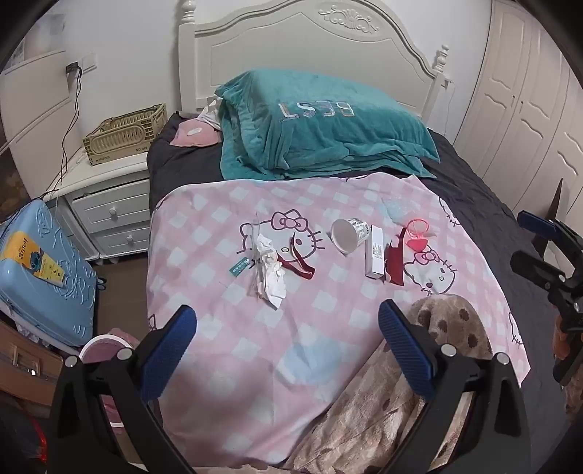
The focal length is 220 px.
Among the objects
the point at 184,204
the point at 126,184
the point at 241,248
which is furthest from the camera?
the point at 126,184

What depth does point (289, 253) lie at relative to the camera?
426 millimetres

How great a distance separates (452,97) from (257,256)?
1.743 metres

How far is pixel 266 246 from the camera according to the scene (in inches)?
14.76

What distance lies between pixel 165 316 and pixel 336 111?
1.972 ft

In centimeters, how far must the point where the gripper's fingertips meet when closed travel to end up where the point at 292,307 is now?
23.6

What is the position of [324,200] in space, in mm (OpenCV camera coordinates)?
(87, -108, 538)

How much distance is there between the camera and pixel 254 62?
0.715 m

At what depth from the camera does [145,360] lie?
0.062m

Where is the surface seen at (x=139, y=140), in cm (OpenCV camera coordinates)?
(-49.3, -34.2, 56.3)

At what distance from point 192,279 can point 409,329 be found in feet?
1.178

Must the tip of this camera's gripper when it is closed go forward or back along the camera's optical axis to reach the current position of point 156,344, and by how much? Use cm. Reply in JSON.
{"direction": "back", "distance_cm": 5.9}

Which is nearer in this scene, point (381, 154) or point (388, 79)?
point (381, 154)

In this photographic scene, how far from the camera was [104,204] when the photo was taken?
595 mm

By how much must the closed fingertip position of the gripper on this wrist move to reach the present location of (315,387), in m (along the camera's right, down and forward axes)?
(0.038, 0.169, 0.142)

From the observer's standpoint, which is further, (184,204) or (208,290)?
(184,204)

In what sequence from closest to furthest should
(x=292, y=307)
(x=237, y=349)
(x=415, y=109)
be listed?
(x=237, y=349) → (x=292, y=307) → (x=415, y=109)

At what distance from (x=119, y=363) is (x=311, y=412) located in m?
0.284

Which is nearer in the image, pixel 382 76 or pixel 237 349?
pixel 237 349

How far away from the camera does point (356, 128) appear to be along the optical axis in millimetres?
548

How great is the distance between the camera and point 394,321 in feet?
0.303

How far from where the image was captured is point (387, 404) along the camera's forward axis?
0.173 m

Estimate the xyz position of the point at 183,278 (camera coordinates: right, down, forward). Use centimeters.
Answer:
(-18.7, 6.0, 36.3)

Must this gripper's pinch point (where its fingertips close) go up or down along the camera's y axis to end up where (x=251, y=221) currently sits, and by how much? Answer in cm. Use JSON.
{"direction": "up", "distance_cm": 8.4}

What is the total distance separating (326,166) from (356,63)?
0.735 meters

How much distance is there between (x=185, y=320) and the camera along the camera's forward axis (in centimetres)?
9.7

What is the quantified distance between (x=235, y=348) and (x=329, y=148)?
0.519 m
